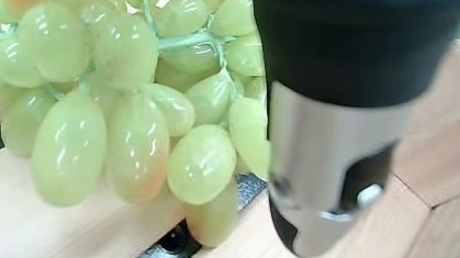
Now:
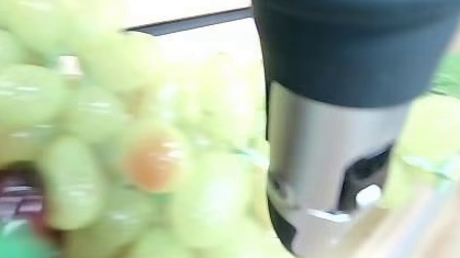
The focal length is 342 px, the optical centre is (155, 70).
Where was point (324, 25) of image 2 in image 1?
on the gripper
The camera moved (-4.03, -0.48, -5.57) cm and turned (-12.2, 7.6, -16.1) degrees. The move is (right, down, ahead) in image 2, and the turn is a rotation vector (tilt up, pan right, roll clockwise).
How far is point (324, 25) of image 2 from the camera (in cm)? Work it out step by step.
Same point in image 1: it moves with the camera, so can't triangulate
Depth ≈ 5.5 cm
